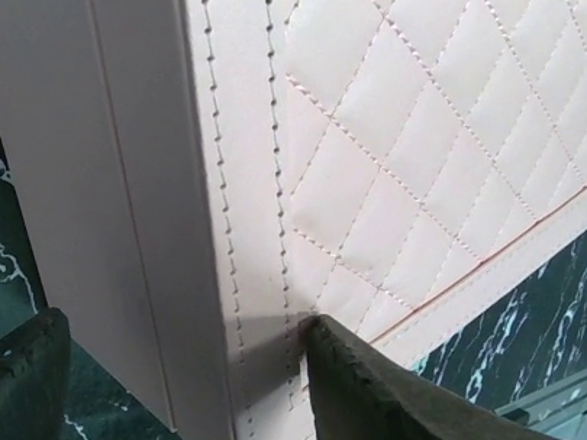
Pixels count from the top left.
Q1. Distance from camera: which is greater, pixel column 570, row 414 or pixel column 147, row 405?
A1. pixel column 570, row 414

Q2. Seen from the camera, which is farther off, pixel column 580, row 413 or pixel column 283, row 22?
A2. pixel column 580, row 413

Q3. Estimate, in the real 3D scene, the distance from pixel column 352, row 183 to pixel column 350, row 61.
A3. 1.0 inches

Q4. What distance is pixel column 352, row 183 from the camera at?
A4. 5.3 inches

Q5. Could you tell me how far apart pixel column 147, row 405 and pixel column 271, row 339 really are?
A5. 2.2 inches

Q6. Report the depth value at pixel column 350, row 61.
A6. 4.8 inches

Q7. What's the 3D distance pixel column 570, row 414 to pixel column 580, row 413?
A7. 1.3 inches

